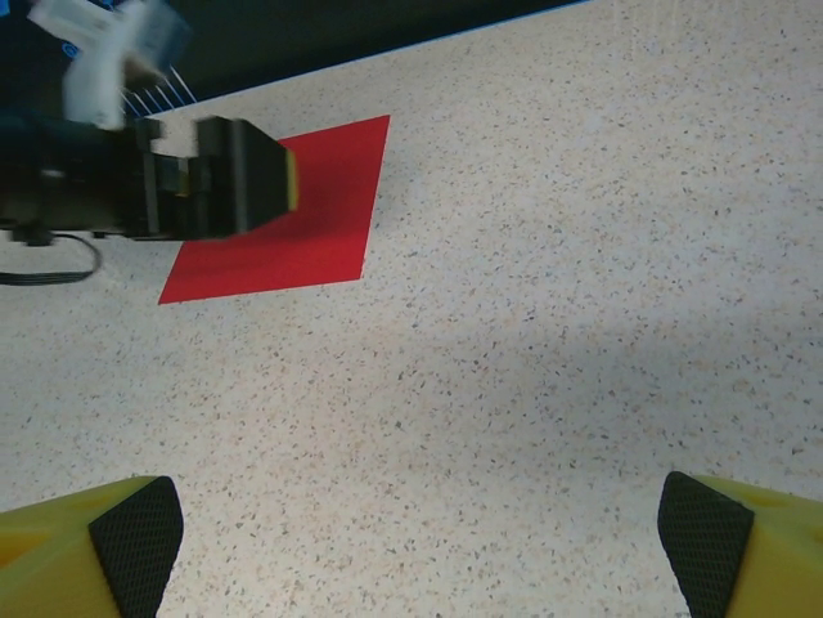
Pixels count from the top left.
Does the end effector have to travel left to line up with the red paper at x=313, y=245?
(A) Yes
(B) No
(A)
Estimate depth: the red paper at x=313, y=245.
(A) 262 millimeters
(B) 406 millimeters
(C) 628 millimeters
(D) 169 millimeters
(B)
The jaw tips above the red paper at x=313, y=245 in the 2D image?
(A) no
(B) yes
(A)
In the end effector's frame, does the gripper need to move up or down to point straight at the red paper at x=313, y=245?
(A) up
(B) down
(B)
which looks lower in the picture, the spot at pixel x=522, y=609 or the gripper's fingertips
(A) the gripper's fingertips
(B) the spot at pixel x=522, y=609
(B)
